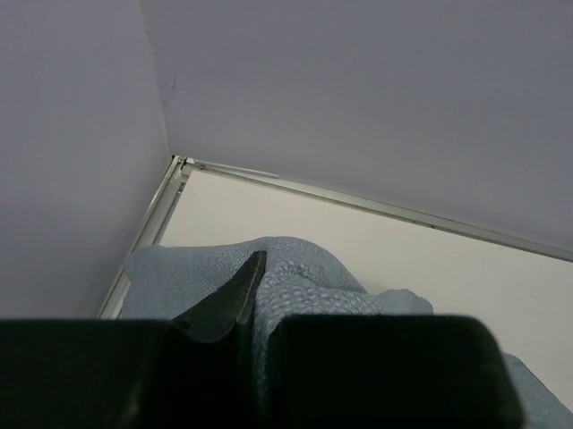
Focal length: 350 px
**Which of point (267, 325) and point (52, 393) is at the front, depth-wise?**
Point (52, 393).

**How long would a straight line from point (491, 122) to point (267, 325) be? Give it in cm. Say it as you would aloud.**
Fifty-three centimetres.

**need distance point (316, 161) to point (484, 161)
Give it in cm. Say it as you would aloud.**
Twenty-seven centimetres.

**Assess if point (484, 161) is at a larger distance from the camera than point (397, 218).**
No.

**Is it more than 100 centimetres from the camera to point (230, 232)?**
No.

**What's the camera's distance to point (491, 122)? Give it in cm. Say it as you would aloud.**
Forty-nine centimetres.

